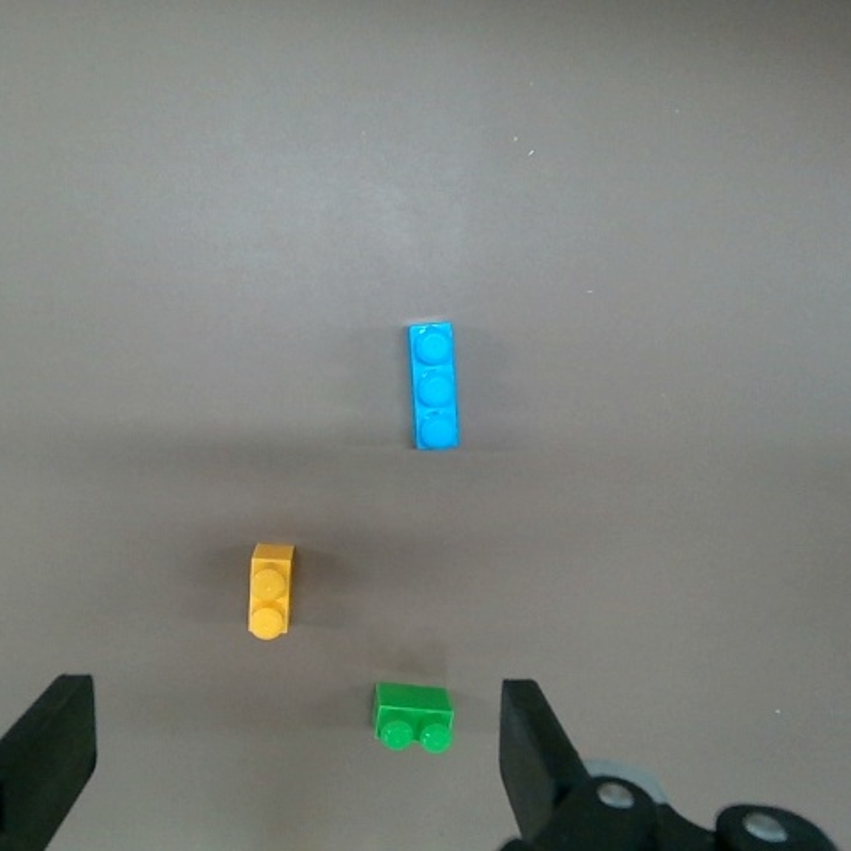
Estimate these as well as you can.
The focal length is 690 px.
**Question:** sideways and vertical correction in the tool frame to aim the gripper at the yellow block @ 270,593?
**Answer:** left by 47 mm, then down by 92 mm

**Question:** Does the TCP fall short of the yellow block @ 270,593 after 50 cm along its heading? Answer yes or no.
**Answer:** no

